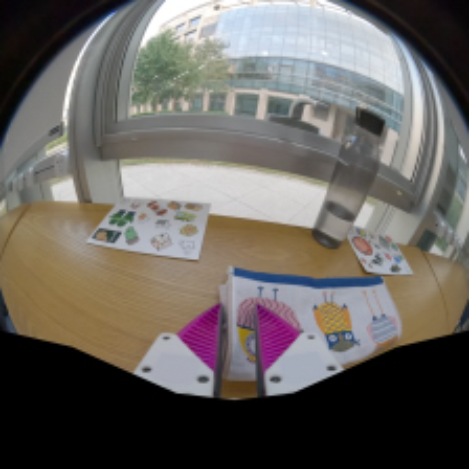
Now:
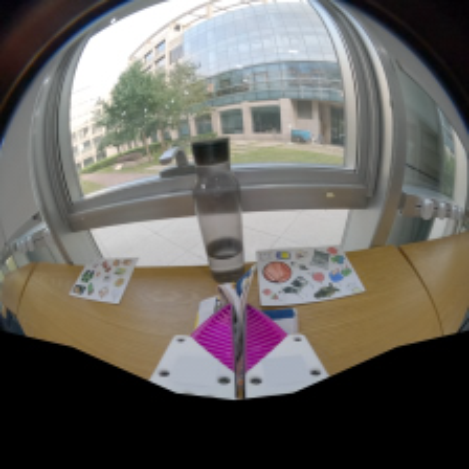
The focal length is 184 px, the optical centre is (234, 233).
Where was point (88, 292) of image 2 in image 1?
[128, 240]
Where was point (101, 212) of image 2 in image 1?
[173, 135]
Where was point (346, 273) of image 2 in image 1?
[401, 258]
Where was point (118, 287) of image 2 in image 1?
[189, 237]
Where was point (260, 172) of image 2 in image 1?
hidden
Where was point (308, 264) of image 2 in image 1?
[379, 245]
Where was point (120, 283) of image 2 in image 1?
[191, 232]
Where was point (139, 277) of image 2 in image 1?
[220, 227]
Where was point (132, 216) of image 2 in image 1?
[218, 152]
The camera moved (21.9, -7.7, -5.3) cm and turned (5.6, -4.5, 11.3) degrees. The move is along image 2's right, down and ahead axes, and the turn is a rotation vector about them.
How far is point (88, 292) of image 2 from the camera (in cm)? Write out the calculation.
Same point in image 1: (128, 240)
Lens distortion: too large to triangulate
Depth by eye ≈ 32.4 cm
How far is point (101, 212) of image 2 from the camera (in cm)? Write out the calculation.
Same point in image 1: (173, 135)
Lens distortion: too large to triangulate
Depth by eye ≈ 37.5 cm
